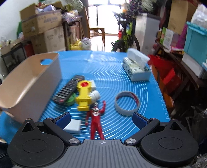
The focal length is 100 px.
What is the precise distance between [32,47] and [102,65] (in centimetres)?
103.3

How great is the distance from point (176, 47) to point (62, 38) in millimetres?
1359

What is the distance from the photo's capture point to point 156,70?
0.676 metres

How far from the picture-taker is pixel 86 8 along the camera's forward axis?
5.124 feet

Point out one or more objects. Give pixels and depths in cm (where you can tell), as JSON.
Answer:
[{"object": "white charger block", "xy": [73, 126], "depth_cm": 22.9}, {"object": "tissue box", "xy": [136, 69], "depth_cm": 36.6}, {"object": "black remote", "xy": [69, 90], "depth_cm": 31.5}, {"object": "yellow toy", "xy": [84, 95], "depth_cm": 26.1}, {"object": "blue mat", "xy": [110, 77], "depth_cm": 41.1}, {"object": "bicycle", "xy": [124, 38]}]

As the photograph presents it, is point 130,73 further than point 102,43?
No

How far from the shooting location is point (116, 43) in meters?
0.711

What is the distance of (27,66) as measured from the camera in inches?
13.86

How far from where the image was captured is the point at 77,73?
0.435m

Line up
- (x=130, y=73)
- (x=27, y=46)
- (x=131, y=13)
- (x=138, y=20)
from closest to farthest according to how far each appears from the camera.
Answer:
(x=130, y=73) → (x=27, y=46) → (x=131, y=13) → (x=138, y=20)

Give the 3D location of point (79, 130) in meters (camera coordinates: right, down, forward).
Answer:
(-0.060, 0.100, 0.223)

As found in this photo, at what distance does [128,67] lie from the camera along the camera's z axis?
0.396 metres

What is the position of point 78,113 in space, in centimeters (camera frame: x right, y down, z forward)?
(-7.5, 7.0, 28.1)

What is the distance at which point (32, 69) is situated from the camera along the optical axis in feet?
1.260

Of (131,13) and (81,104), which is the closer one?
(81,104)

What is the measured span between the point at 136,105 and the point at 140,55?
20.2 cm

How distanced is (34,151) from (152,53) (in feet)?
4.807

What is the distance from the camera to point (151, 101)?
1.029 feet
